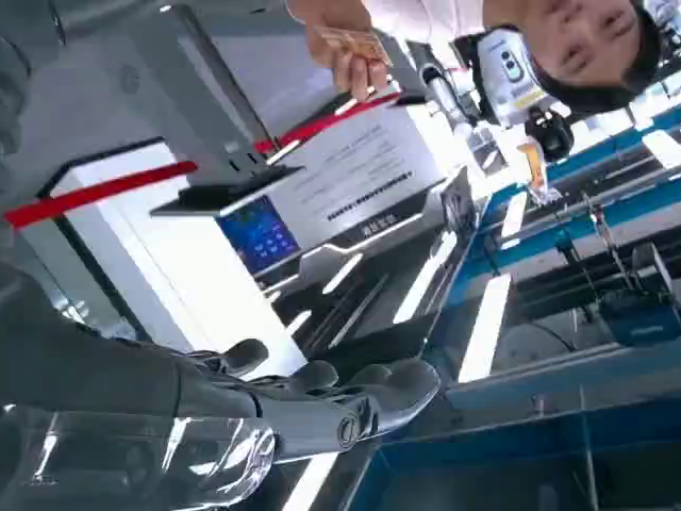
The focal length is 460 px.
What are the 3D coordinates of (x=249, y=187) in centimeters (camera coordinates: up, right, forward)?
(21.0, -28.4, 142.6)

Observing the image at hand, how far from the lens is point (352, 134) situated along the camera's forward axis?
7627 millimetres

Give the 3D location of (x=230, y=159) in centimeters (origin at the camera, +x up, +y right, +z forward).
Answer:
(31.4, -36.0, 149.1)

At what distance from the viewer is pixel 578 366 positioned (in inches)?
91.11

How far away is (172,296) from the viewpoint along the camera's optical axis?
3559 millimetres

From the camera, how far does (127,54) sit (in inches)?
55.70

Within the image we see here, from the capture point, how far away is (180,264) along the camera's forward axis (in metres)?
3.698

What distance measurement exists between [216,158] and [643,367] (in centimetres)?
210.8

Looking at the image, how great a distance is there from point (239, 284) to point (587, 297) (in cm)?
279.7

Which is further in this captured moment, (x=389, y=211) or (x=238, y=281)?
(x=389, y=211)

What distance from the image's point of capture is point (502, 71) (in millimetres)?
1899

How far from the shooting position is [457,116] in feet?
6.898

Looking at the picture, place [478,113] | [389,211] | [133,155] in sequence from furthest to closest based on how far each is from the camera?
[389,211], [133,155], [478,113]

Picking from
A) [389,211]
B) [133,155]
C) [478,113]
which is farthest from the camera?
[389,211]

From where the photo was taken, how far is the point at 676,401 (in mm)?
1828

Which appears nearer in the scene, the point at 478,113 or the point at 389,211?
the point at 478,113

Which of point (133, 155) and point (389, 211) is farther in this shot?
point (389, 211)

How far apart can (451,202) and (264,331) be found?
2597mm

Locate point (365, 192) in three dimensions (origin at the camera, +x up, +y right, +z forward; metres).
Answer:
(1.073, 0.416, 7.853)

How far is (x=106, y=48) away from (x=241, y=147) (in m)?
0.519

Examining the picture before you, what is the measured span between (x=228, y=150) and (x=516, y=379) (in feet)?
6.344

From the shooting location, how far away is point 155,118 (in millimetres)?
1496

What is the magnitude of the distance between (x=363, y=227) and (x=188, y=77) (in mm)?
6659
